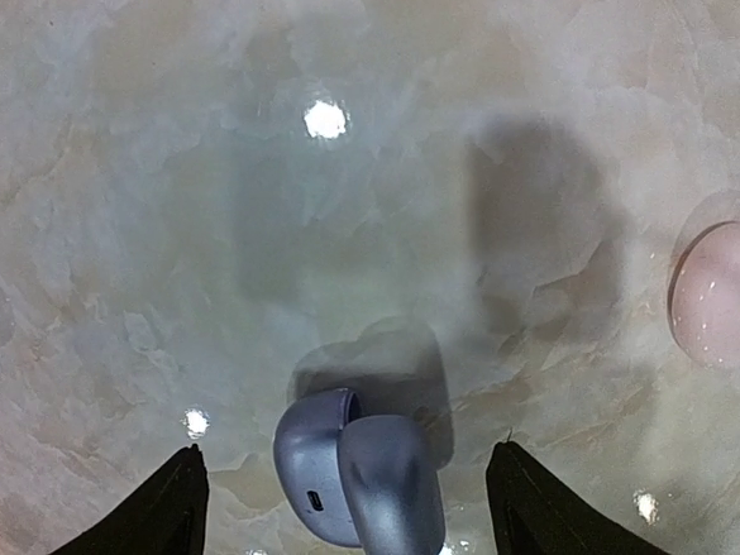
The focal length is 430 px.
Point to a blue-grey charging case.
(359, 486)

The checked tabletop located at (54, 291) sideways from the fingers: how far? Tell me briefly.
I can't see the checked tabletop here.

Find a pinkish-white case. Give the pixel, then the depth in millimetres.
(710, 296), 103 mm

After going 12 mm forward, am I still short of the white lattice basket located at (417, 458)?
The camera can't see the white lattice basket from here.

